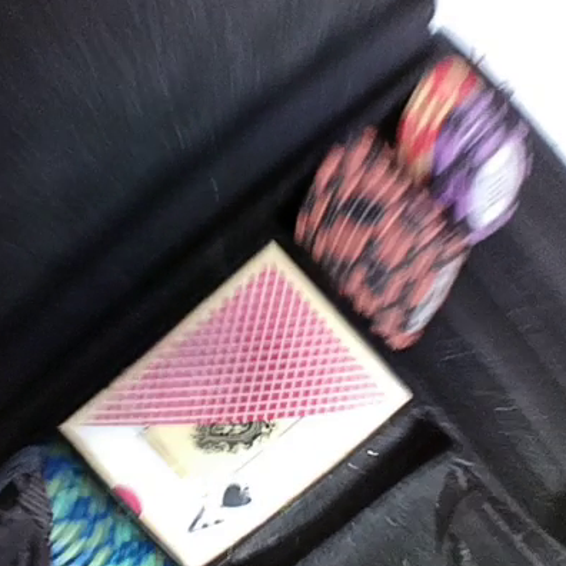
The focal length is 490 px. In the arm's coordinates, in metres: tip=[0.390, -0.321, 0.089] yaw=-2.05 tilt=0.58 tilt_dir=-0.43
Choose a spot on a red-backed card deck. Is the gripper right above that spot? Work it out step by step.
Red-backed card deck: at (262, 389)
Spot straight below the gripper: (250, 449)
Gap right in the picture ≈ 0.004 m
Gap up in the picture ≈ 0.019 m
Picture right, in the arm's axes = (cos(yaw), sin(yaw)) = (cos(-2.05), sin(-2.05)) = (-0.461, -0.887)
Picture up, in the arm's axes = (-sin(yaw), cos(yaw)) = (0.887, -0.461)
Move = gap right × picture right + gap up × picture up = 0.004 × (-0.461, -0.887) + 0.019 × (0.887, -0.461) = (0.015, -0.012) m
Target = tip + move = (0.390, -0.321) + (0.015, -0.012) = (0.405, -0.333) m
Length of the move = √(0.015² + (-0.012)²) = 0.019 m
Lined up (within 0.02 m)? 0.019 < 0.02, so yes
